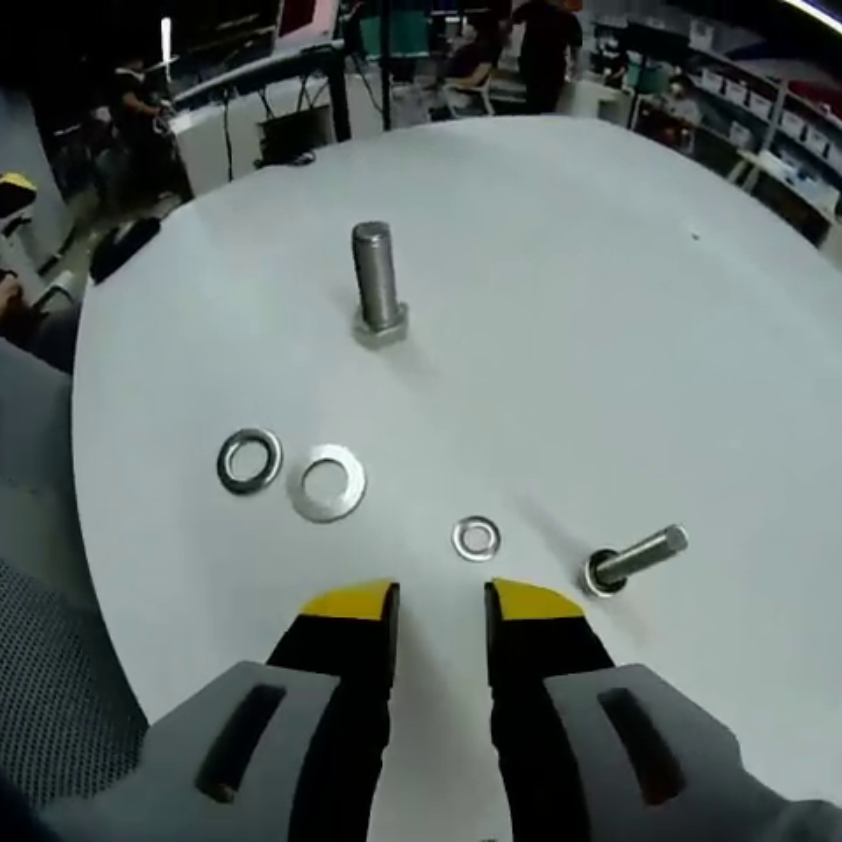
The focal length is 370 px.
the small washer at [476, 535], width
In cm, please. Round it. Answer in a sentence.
The estimated width of the small washer at [476, 535] is 2 cm.
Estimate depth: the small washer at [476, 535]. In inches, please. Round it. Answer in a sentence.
The depth of the small washer at [476, 535] is 6 in.
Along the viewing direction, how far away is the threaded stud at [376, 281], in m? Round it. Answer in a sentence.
The distance between the lens and the threaded stud at [376, 281] is 0.17 m.
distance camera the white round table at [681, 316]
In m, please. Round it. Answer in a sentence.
The distance from the camera to the white round table at [681, 316] is 0.22 m.
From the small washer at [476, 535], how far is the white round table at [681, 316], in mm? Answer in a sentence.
The straight-line distance between the small washer at [476, 535] and the white round table at [681, 316] is 225 mm.
